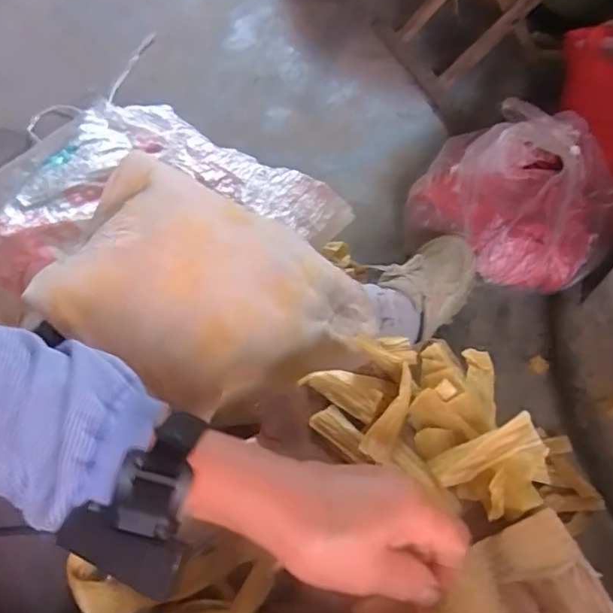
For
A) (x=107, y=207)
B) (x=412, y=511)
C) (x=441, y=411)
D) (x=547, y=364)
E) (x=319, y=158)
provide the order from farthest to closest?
1. (x=319, y=158)
2. (x=547, y=364)
3. (x=107, y=207)
4. (x=441, y=411)
5. (x=412, y=511)

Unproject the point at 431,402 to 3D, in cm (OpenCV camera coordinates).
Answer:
(8.7, 6.7, 41.6)

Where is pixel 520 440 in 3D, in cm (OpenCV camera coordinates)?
(14.0, 8.7, 39.0)

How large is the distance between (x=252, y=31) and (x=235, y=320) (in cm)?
99.7

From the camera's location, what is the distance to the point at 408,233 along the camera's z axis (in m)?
0.875

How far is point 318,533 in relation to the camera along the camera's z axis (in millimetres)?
301

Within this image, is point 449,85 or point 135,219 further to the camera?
point 449,85

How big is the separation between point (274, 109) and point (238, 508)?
35.90 inches

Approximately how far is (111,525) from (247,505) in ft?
0.259

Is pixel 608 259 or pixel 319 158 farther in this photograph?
pixel 319 158

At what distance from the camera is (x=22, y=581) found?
0.390 meters

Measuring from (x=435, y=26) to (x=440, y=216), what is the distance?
0.667 m

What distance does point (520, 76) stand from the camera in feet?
3.734

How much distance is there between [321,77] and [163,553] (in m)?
1.025

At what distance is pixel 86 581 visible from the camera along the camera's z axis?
0.356 metres

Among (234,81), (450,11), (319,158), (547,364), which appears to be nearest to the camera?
(547,364)

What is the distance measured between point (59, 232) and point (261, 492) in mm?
507

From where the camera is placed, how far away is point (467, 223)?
0.840 m

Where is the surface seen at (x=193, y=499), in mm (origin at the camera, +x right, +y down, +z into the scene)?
(-59, 100, 309)

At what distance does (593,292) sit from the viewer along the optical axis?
83.5cm

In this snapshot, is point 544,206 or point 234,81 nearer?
point 544,206

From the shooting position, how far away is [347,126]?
3.462 ft

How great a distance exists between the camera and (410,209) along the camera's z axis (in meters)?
0.879
